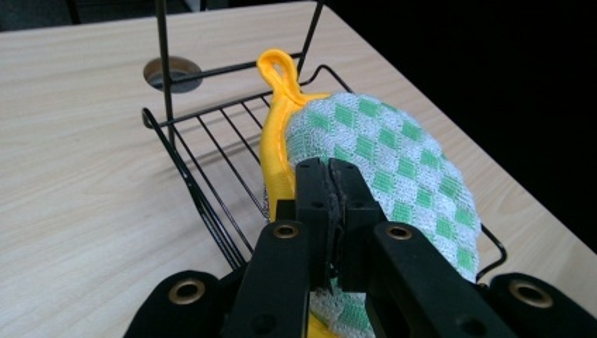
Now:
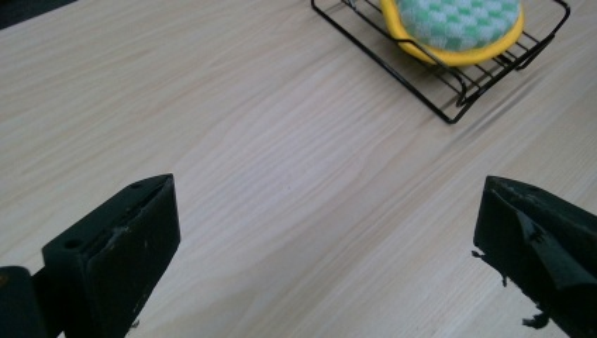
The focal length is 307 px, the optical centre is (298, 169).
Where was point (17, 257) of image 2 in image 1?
out of view
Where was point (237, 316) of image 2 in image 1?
out of view
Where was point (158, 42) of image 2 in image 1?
out of view
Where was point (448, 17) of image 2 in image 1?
hidden
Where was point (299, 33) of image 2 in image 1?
[135, 196]
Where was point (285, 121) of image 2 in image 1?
out of view
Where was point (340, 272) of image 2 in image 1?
out of view
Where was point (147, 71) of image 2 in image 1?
out of view
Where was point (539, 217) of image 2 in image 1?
on the gripper
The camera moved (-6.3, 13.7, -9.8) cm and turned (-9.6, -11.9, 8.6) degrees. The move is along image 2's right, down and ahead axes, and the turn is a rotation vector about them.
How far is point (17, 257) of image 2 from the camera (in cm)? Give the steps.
Same point in image 1: out of view, so can't triangulate
Depth by eye ≈ 21.3 cm
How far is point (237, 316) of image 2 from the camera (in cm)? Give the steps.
Same point in image 1: out of view, so can't triangulate
Depth by eye ≈ 20.1 cm
